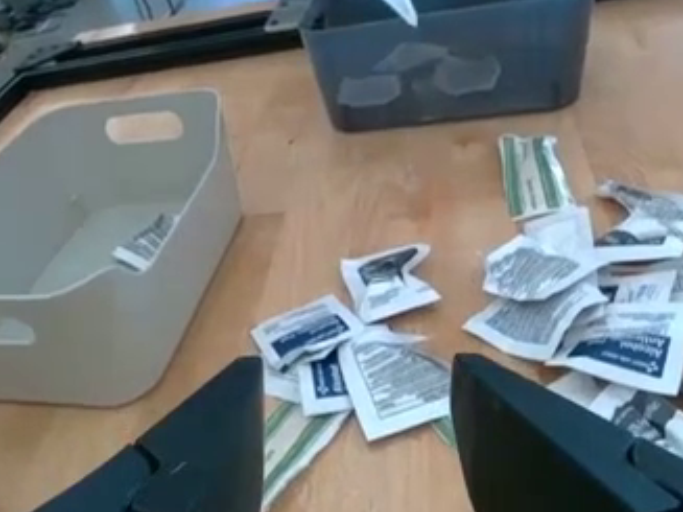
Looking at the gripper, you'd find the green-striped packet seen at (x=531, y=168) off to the right in this shot.
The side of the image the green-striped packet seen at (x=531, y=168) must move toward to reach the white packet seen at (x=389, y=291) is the left.
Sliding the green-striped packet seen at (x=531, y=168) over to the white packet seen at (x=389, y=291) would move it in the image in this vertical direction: down.
